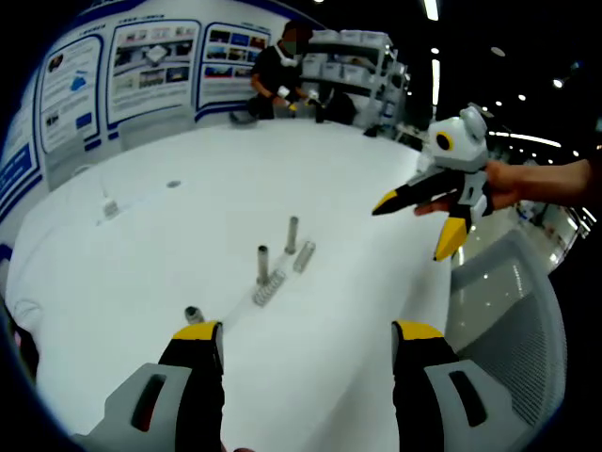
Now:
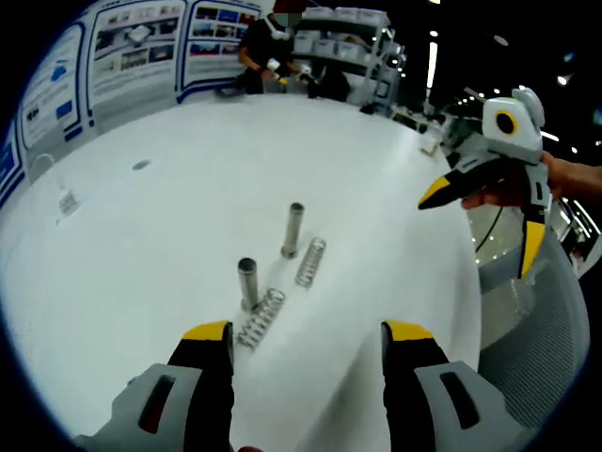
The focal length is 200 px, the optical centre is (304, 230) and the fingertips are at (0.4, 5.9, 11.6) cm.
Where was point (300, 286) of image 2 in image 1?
[296, 272]
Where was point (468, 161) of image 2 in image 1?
[418, 176]
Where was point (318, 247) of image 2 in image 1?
[309, 248]
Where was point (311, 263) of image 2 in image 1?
[304, 258]
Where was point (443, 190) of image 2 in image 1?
[391, 201]
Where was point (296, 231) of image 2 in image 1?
[294, 236]
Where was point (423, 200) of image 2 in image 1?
[375, 208]
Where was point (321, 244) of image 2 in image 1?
[312, 246]
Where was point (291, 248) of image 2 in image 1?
[291, 247]
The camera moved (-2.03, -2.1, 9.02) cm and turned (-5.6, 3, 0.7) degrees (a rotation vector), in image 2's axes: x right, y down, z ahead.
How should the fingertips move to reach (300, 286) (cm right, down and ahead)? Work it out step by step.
Same point in image 1: (296, 272)
Lens distortion: small
With the camera's turn undone = (296, 272) rotated by (5.6, -3, -0.7) degrees = (286, 252)
Shift in y = 252 - 286 = -34 px
Pixels from centre = 252 - 230 = 22 px
Depth = (focal length · move down - pixels from centre · move ahead) / shift = (200 · (-2.1) - 22 · 9.02) / (-34) = (-420 - 198.44) / (-34) = -618.44 / (-34) = 18.2 cm
Right of the camera = (x - centre x) · depth / focal length = (300 - 304) · 18.2 / 200 = -0.4 cm
Down from the camera = (y - centre y) · depth / focal length = (286 - 230) · 18.2 / 200 = 5.1 cm
Offset = (right, down, depth) - fingertips = (-0.4, 5.1, 18.2) - (0.4, 5.9, 11.6) = (-0.8, -0.8, 6.6) cm
Would closing now pinch that exact spot? no
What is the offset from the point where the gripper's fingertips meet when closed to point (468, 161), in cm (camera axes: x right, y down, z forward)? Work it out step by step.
Same point in image 1: (418, 176)
Lens distortion: too large to triangulate
Depth ≈ 16.5 cm
Right of the camera ≈ 19.4 cm
Down from the camera ≈ -8.1 cm
Offset = (right, down, depth) - fingertips = (19.4, -8.1, 16.5) - (0.4, 5.9, 11.6) = (19.0, -14.0, 4.9) cm
Would closing now pinch that exact spot? no
